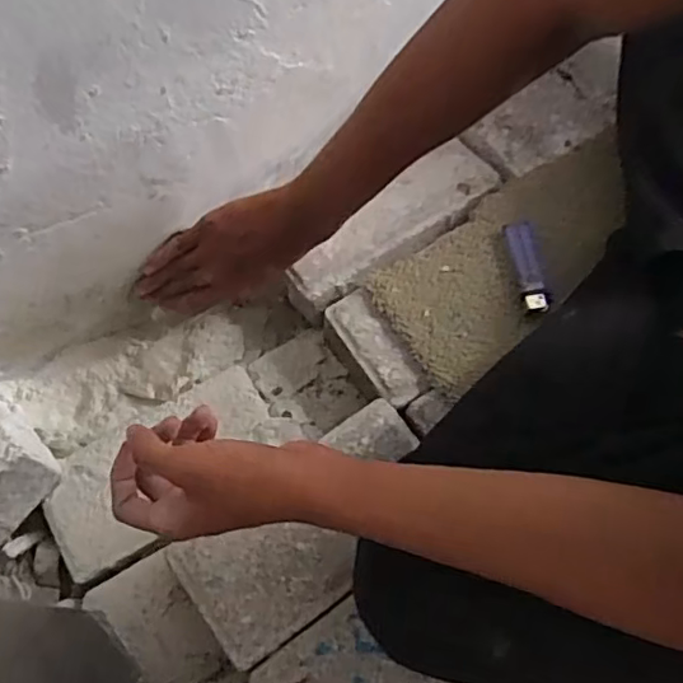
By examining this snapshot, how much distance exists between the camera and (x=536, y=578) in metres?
0.374

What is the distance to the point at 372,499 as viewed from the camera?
38.0cm

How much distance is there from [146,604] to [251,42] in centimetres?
42.5

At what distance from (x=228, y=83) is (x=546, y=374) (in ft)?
0.980

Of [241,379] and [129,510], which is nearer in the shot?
[129,510]

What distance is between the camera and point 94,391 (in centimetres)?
64.2

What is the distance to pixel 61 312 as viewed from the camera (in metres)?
0.592

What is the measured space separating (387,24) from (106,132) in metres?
0.234

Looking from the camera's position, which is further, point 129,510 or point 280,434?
point 280,434

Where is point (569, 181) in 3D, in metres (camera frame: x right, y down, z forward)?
(0.196, -0.138, 0.644)

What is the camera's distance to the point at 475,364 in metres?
0.572

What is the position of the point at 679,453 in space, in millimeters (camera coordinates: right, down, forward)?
(209, 71, 454)

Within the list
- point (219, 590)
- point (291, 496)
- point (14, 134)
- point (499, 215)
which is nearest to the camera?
point (291, 496)

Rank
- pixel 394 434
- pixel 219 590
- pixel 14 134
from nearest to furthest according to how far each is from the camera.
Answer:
pixel 14 134
pixel 219 590
pixel 394 434

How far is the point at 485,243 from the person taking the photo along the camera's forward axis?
61.2cm

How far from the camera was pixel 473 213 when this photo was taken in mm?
626

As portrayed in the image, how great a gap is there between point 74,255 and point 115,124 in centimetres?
12.2

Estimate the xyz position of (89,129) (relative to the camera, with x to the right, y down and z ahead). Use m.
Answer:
(-0.167, -0.139, 0.466)

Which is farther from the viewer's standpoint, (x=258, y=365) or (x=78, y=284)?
(x=258, y=365)

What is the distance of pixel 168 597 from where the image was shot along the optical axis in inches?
21.51

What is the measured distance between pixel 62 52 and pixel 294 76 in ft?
0.604

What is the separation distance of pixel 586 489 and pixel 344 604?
20.1 cm

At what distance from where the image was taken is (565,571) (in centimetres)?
37.3
